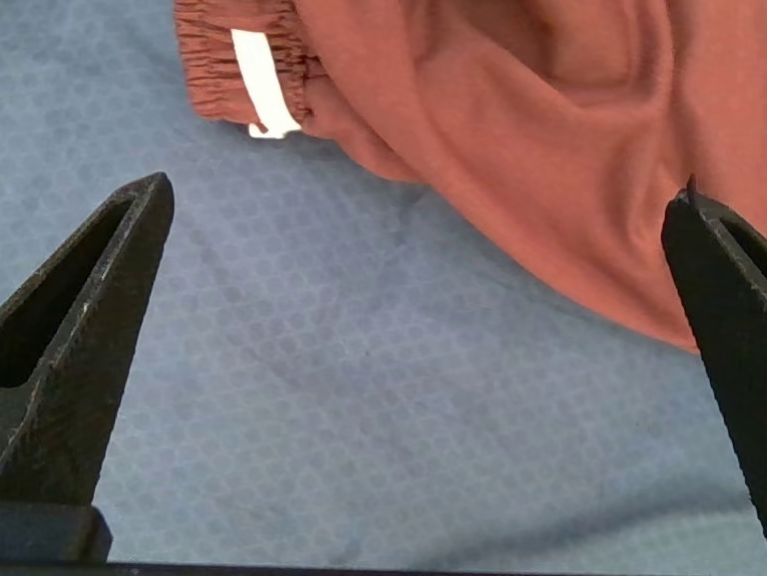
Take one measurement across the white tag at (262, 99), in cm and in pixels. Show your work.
Actual size ≈ 4.0 cm
Opposite edges: (237, 29), (277, 139)
Size in pixels = √((277 - 237)² + (139 - 29)²) = 117 px
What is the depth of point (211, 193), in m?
0.238
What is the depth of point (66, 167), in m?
0.230
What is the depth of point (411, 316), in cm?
25.3
